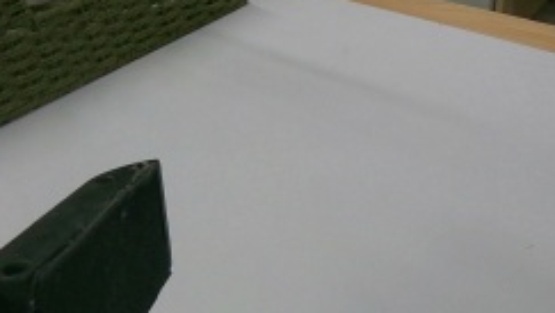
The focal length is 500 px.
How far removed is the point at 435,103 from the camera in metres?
0.384

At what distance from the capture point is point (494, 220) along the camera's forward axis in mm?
286

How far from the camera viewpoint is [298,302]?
268 mm

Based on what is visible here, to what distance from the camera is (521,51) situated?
424 millimetres

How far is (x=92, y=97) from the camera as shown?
475 millimetres

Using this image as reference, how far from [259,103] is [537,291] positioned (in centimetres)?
26.0

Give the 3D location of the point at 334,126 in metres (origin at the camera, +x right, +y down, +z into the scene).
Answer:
(0.045, -0.023, 0.383)

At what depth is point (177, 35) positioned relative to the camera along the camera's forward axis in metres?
0.540

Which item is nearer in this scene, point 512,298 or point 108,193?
point 108,193

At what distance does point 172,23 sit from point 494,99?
1.090ft

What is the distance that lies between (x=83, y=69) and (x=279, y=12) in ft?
0.694

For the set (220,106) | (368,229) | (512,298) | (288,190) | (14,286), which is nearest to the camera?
(14,286)

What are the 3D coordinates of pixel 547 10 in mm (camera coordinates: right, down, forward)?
(995, -542, 1706)

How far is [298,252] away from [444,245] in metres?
0.085

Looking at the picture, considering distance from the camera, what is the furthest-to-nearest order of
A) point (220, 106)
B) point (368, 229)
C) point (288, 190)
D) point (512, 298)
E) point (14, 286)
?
point (220, 106) > point (288, 190) > point (368, 229) > point (512, 298) > point (14, 286)

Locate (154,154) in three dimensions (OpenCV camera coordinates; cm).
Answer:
(-9.1, -0.2, 39.2)

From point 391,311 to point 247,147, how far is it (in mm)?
174

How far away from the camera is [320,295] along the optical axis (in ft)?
0.882

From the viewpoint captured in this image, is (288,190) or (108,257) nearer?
(108,257)

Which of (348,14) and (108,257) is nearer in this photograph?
(108,257)

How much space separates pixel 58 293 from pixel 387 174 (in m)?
0.285

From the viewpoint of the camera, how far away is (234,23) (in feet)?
1.819

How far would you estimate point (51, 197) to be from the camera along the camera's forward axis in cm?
37.2
